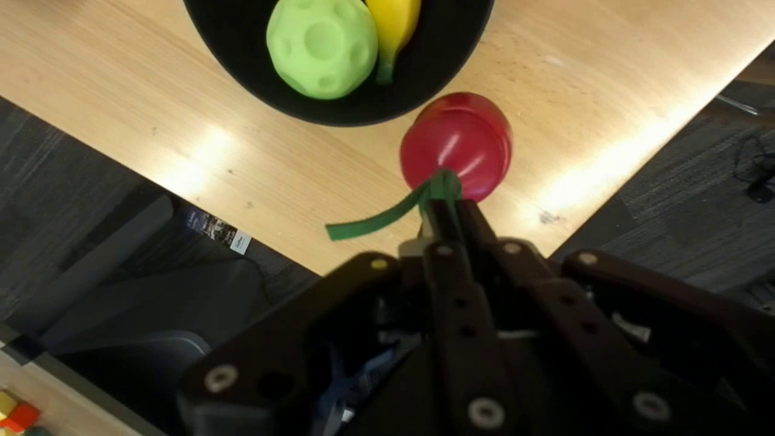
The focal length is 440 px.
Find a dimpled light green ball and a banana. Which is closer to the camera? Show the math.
Dimpled light green ball: at (321, 32), depth ~ 23.4 cm
Banana: at (399, 25), depth ~ 26.1 cm
Depths: 23.4 < 26.1
Closer to the camera: dimpled light green ball
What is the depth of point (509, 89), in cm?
30.8
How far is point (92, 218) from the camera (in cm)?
147.9
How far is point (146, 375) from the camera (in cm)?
116.6
